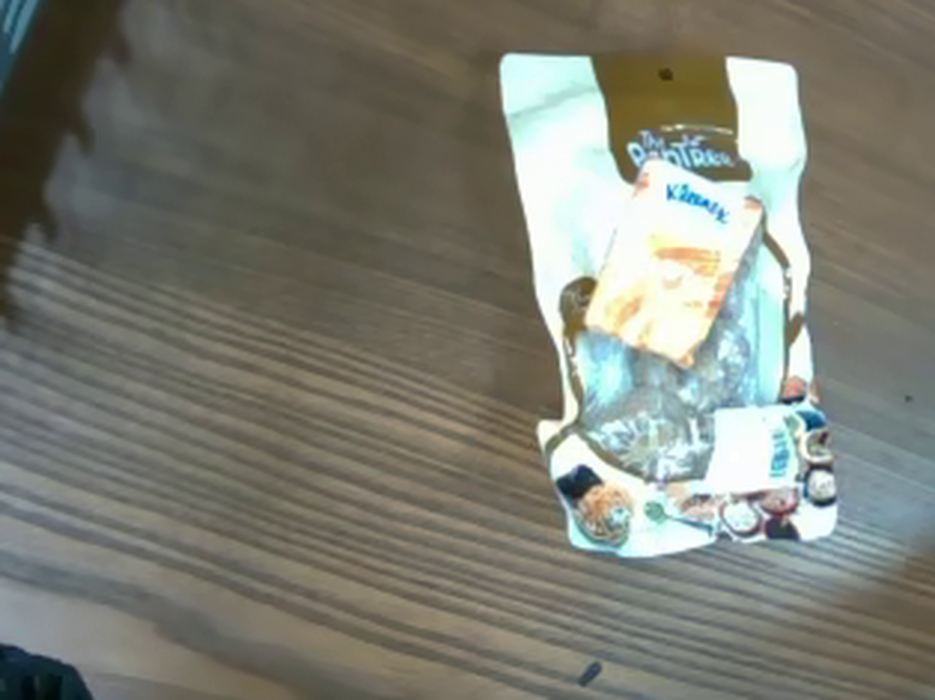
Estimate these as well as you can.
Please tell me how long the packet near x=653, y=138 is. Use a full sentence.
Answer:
In the real world, the longest dimension of the packet near x=653, y=138 is about 0.221 metres.
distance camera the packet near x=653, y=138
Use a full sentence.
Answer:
The camera sees the packet near x=653, y=138 at a depth of 0.425 metres.
